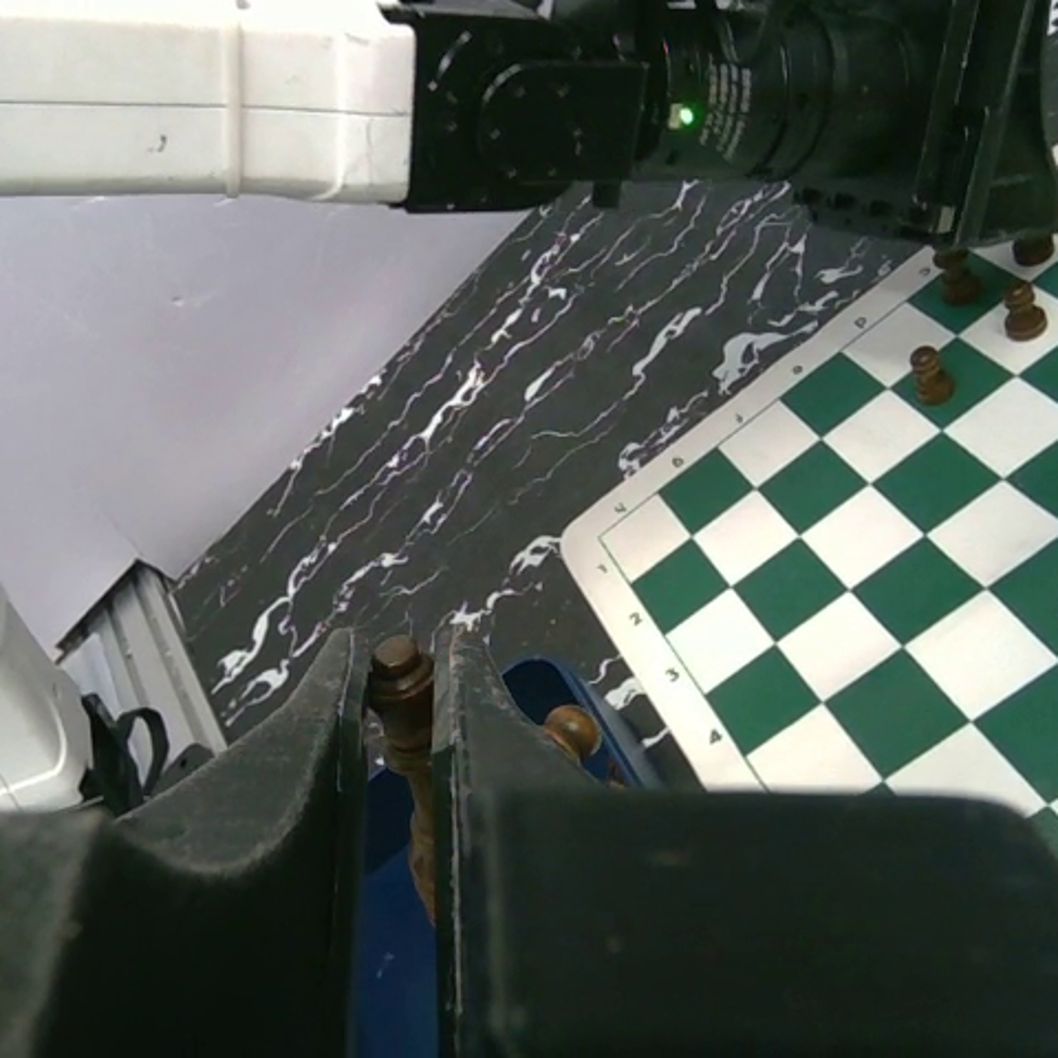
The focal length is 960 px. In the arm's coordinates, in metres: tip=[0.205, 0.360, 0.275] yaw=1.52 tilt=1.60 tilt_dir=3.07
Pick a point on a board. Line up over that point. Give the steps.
Board: at (1017, 596)
Spot straight below the gripper: (884, 1022)
Offset right in the image: about 0.091 m
Offset up in the image: about 0.130 m
Image right, in the arm's axes = (cos(yaw), sin(yaw)) = (cos(1.52), sin(1.52)) = (0.051, 0.999)
Image up, in the arm's axes = (-sin(yaw), cos(yaw)) = (-0.999, 0.051)
Move = offset right * image right + offset up * image up = 0.091 * (0.051, 0.999) + 0.130 * (-0.999, 0.051) = (-0.125, 0.098) m
Target = tip + move = (0.205, 0.360) + (-0.125, 0.098) = (0.080, 0.458) m
Distance to move = sqrt((-0.125)^2 + 0.098^2) = 0.159 m
Lined up to begin with (within 0.02 m)? 0.159 >= 0.02, so no
